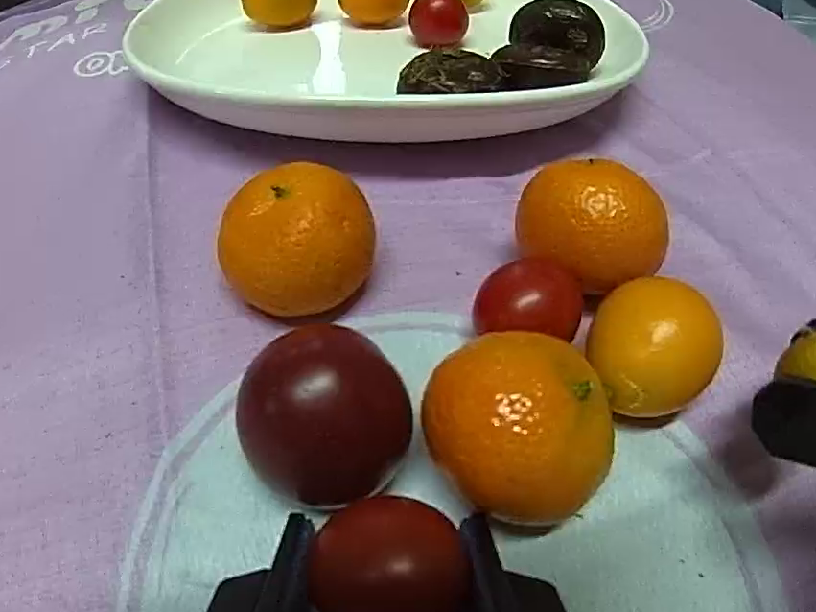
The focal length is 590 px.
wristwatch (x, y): can't see any wristwatch
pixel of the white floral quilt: not in view
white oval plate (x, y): column 231, row 59
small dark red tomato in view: true
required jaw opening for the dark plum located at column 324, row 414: 1.4 inches
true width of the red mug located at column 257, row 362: not in the image
